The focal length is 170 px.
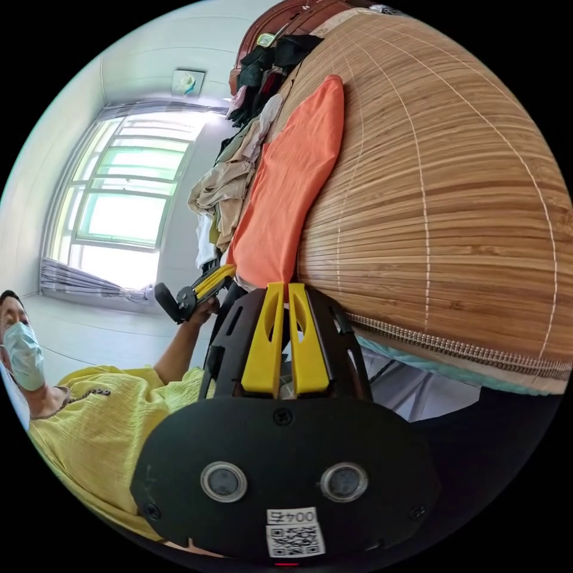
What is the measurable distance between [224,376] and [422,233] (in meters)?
0.110

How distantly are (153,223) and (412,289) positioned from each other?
86.70 inches

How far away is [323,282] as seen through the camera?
0.124 m

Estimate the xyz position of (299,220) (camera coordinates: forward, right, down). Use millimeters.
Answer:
(155, 12, -68)

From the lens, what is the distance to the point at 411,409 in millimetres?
314

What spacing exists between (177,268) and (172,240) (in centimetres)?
32.1

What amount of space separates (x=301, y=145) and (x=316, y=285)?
0.258 metres

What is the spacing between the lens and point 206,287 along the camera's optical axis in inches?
14.52

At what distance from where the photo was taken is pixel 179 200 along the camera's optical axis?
146.3cm

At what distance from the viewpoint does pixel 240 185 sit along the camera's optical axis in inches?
22.42

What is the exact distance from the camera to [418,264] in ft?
0.208

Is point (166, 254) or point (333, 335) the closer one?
point (333, 335)

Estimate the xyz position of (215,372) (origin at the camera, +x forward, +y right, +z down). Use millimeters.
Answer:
(64, -32, 36)

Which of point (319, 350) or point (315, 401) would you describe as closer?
point (315, 401)

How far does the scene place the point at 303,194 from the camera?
0.516ft

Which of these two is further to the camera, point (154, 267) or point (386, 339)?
point (154, 267)

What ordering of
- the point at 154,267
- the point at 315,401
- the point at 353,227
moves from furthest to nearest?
the point at 154,267, the point at 353,227, the point at 315,401

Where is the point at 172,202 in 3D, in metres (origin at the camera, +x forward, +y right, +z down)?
(1.430, -1.269, -0.973)

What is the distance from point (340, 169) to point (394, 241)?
0.114 metres

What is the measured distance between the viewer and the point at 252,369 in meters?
0.064

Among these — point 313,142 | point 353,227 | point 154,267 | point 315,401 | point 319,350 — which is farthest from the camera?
point 154,267

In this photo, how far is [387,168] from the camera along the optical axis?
0.083m

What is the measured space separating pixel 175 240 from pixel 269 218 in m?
1.803
